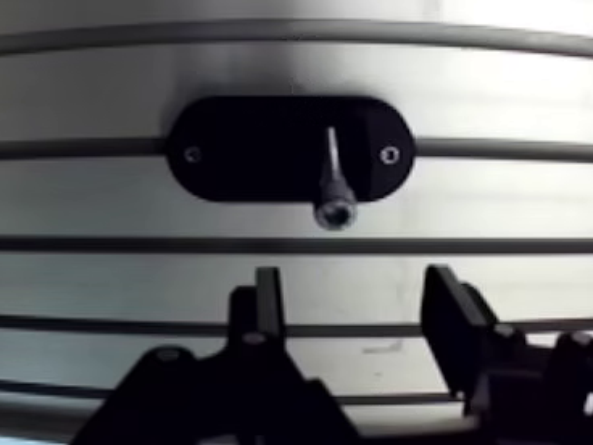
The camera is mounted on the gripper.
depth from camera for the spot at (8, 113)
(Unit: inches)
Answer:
10.0
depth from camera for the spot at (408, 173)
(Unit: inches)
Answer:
10.3
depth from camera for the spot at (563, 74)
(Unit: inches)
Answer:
9.9
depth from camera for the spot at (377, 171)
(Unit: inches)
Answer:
10.2
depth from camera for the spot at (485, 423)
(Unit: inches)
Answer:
4.2
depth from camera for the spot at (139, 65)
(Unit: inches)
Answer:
9.7
